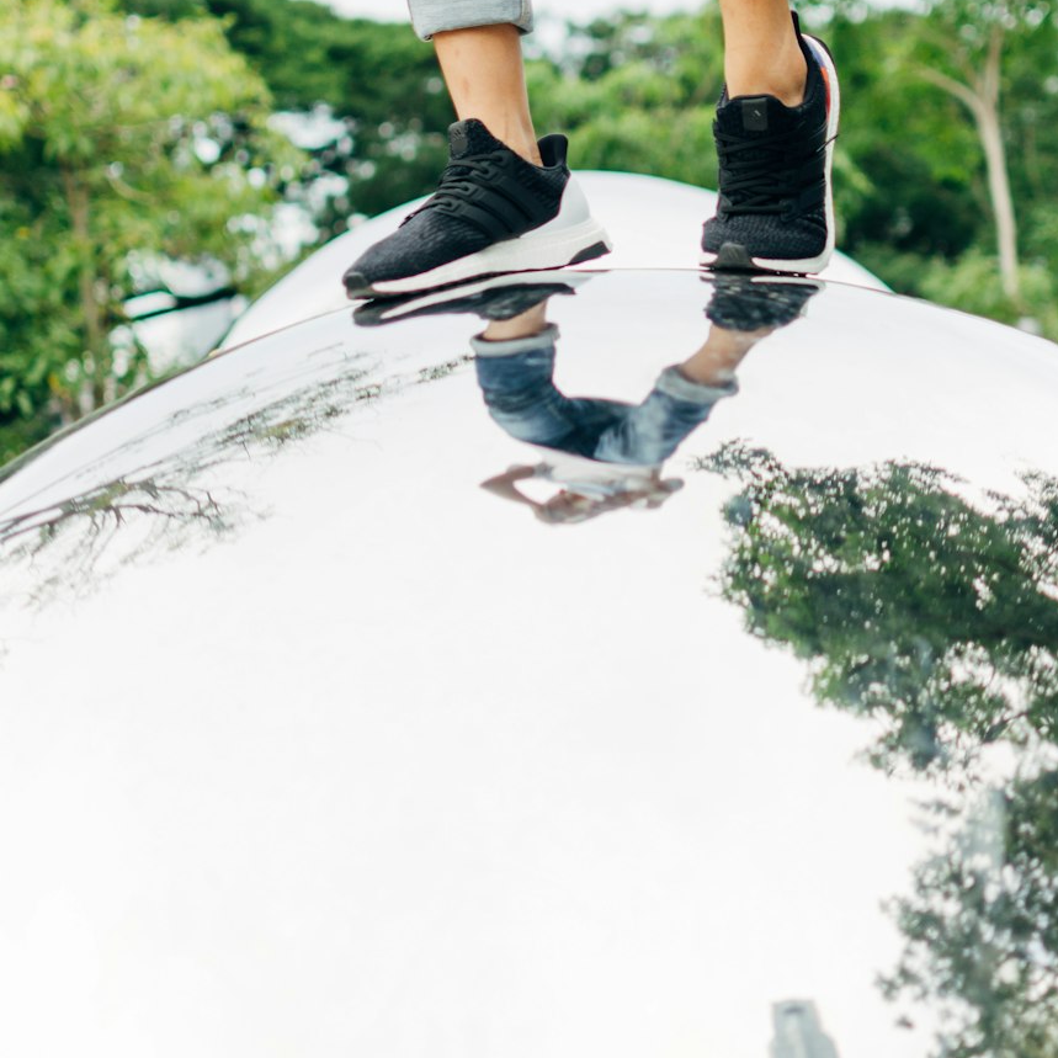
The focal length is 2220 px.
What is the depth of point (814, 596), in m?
1.523
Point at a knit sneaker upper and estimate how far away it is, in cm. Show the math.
Location: (772, 170)
Edge pixels: (760, 254), (797, 24)
Size in the image = √((797 − 760)² + (254 − 24)²) = 233 px
Actual size ≈ 23.8 cm
Depth = focal length × actual size ÷ size in the image = 2220 × 23.8 ÷ 233 = 226.8 cm
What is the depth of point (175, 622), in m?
1.550
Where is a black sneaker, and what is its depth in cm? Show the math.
Location: (484, 221)
Edge pixels: (343, 275), (578, 184)
Size in the image = √((578 − 343)² + (275 − 184)²) = 252 px
Actual size ≈ 24.7 cm
Depth = focal length × actual size ÷ size in the image = 2220 × 24.7 ÷ 252 = 217.6 cm
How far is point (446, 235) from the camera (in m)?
2.124
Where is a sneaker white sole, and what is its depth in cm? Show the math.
Location: (505, 258)
Edge pixels: (350, 297), (605, 234)
Size in the image = √((605 − 350)² + (297 − 234)²) = 263 px
Actual size ≈ 25.9 cm
Depth = focal length × actual size ÷ size in the image = 2220 × 25.9 ÷ 263 = 218.6 cm
